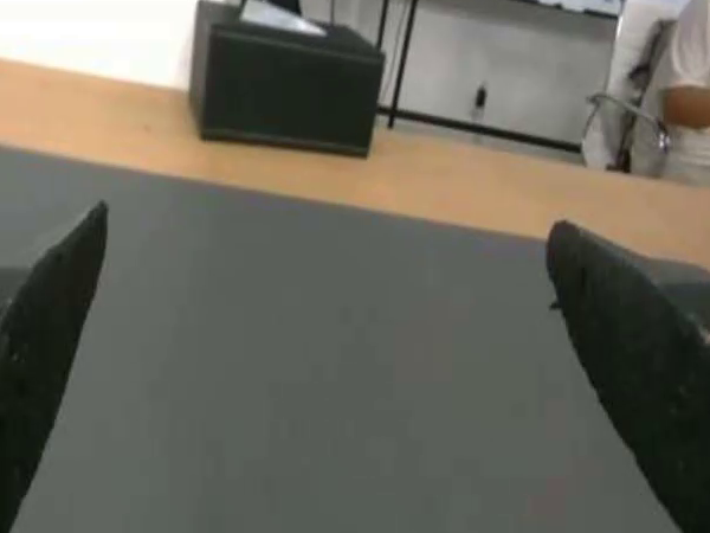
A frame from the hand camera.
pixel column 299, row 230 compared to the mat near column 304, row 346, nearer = mat near column 304, row 346
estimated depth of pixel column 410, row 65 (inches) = 123.4
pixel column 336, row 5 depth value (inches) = 116.3
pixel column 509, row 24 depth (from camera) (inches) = 125.1
